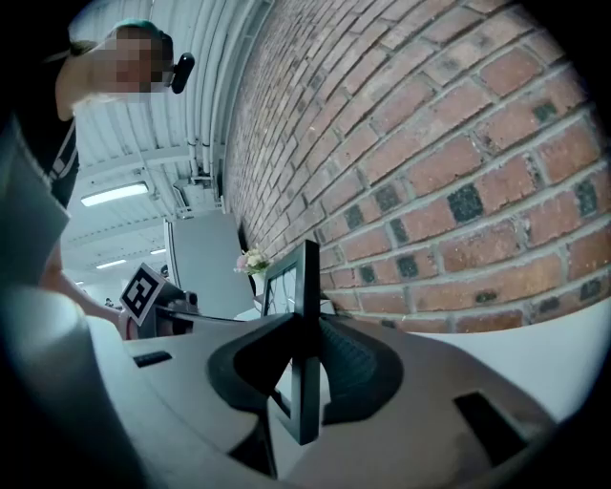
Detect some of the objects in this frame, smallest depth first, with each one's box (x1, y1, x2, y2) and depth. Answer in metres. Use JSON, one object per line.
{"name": "flower bouquet", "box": [235, 247, 269, 275], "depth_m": 0.586}
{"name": "white vase", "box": [251, 271, 265, 296], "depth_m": 0.628}

